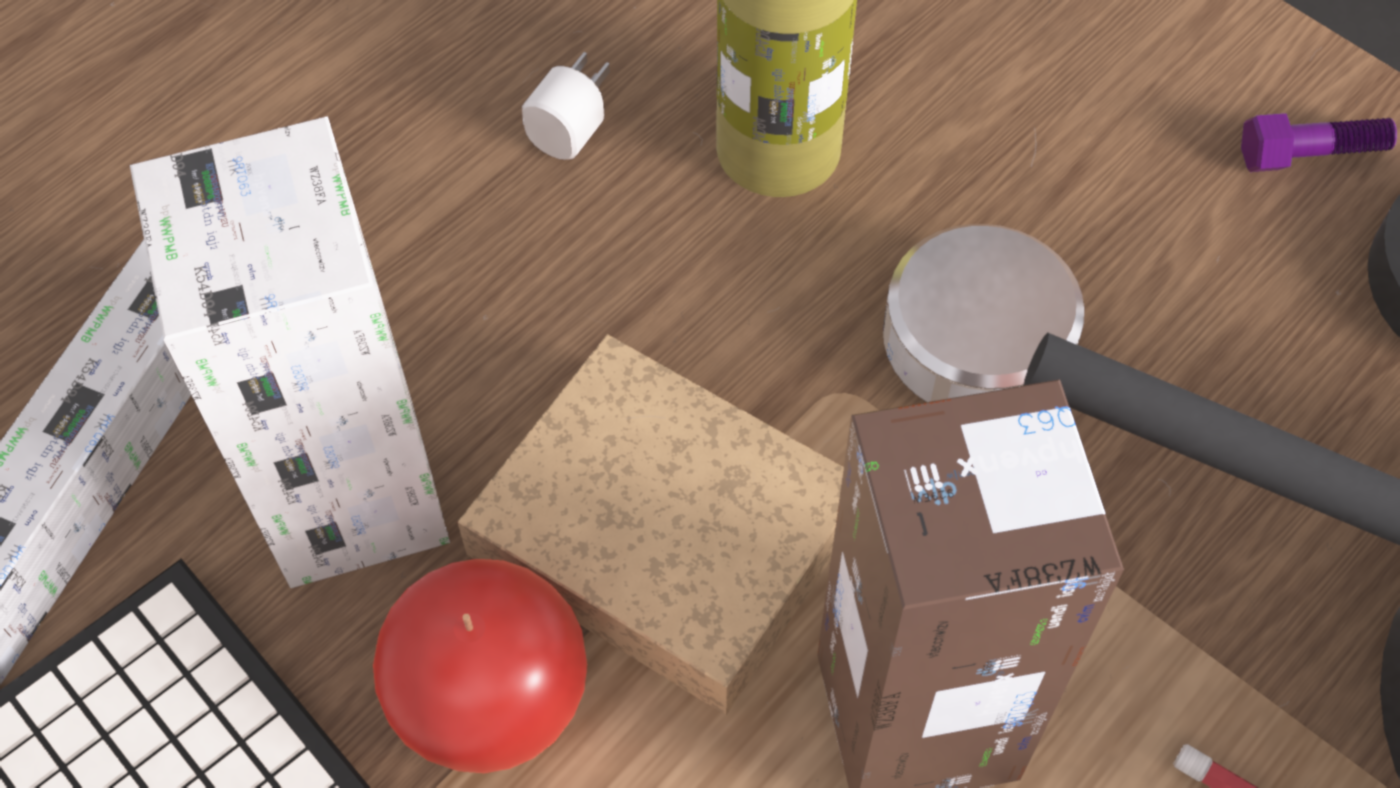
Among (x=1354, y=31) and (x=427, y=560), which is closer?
(x=427, y=560)

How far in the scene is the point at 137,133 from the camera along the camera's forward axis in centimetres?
86.1

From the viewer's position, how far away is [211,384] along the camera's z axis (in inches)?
23.56

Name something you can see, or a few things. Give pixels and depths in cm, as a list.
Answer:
- bolt (1310, 139): 83.2 cm

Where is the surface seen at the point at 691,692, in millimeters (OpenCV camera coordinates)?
(-3, 120, 715)

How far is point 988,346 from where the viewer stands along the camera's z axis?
75.8cm

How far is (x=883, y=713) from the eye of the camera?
1.954 ft

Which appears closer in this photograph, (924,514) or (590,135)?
(924,514)

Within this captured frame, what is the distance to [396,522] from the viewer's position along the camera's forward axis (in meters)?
0.721

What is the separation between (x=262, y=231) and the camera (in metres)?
0.589

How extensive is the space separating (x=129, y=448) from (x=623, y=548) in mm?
218

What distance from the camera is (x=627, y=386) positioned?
2.462 feet

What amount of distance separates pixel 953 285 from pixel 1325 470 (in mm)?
199

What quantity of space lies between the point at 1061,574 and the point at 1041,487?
2.9 cm

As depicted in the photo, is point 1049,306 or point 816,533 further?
point 1049,306

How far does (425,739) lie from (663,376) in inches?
7.38

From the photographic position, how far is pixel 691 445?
73.6 cm

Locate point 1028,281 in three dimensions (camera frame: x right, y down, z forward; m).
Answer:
(0.143, -0.049, 0.774)
